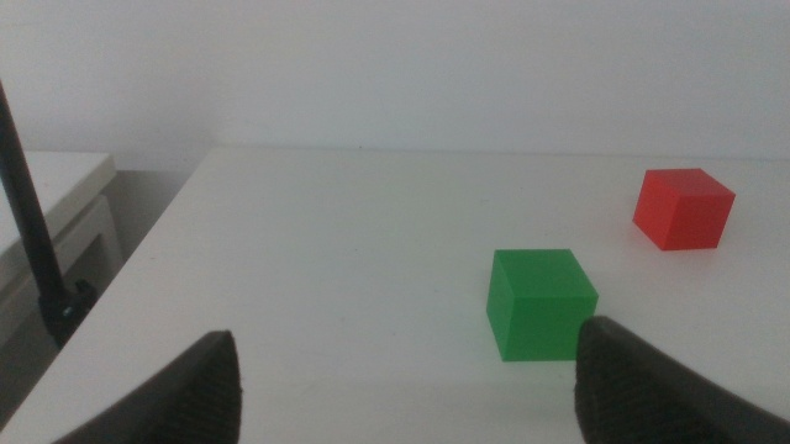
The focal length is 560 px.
The left/right gap between the gripper fingers and the dark pole measures 0.275 metres to the left.
The distance from the fingertips to the red cube at column 683, row 206 is 0.412 metres.
Seen from the wrist camera, the green cube at column 541, row 302 is offset from the fingertips by 0.083 metres to the right.
